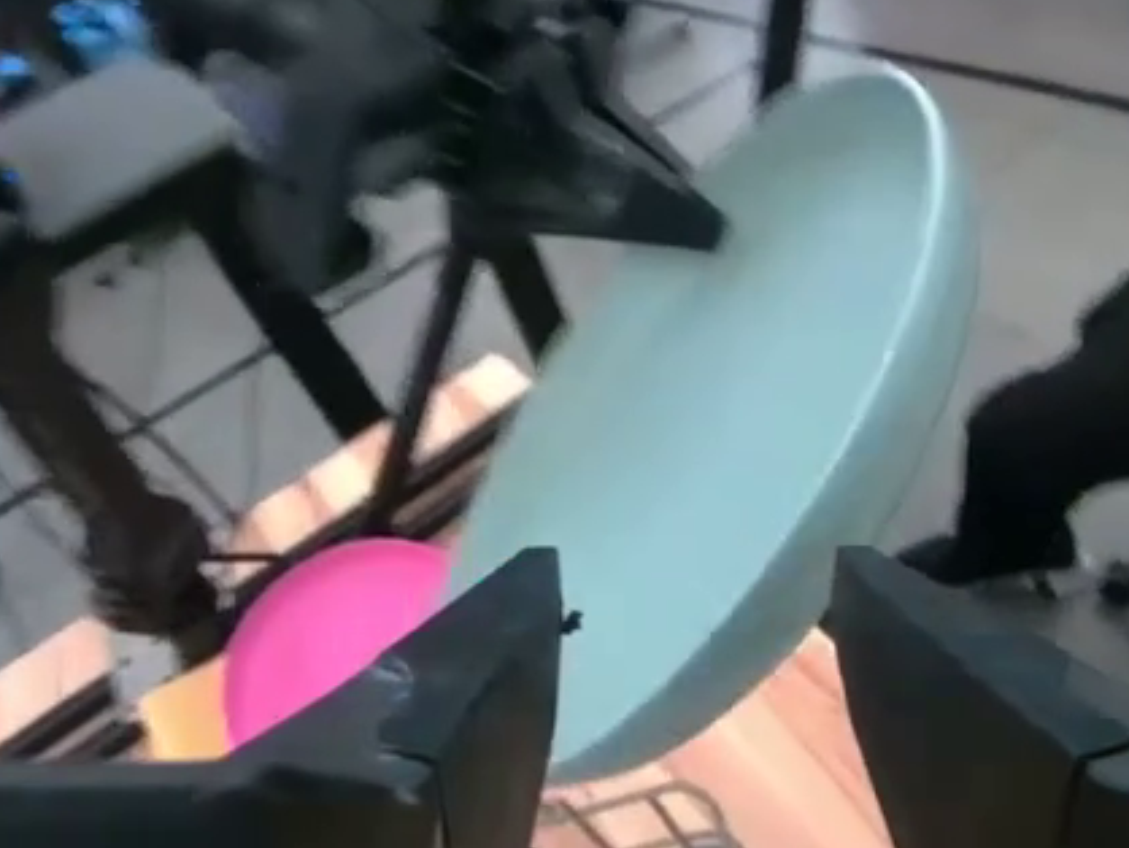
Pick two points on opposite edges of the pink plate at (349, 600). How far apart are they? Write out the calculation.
Physical size ≈ 19.0 cm
Edges: (224, 691), (430, 547)
Size in pixels = √((430 − 224)² + (691 − 547)²) = 251 px
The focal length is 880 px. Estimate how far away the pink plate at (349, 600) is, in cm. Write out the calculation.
Depth = focal length × physical size / size in pixels = 880 × 19.0 / 251 = 66.6 cm
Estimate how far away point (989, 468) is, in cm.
100.7
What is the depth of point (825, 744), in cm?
54.4
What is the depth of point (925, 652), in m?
0.084
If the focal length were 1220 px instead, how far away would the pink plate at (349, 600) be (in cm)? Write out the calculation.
Depth = focal length × physical size / size in pixels = 1220 × 19.0 / 251 = 92.4 cm
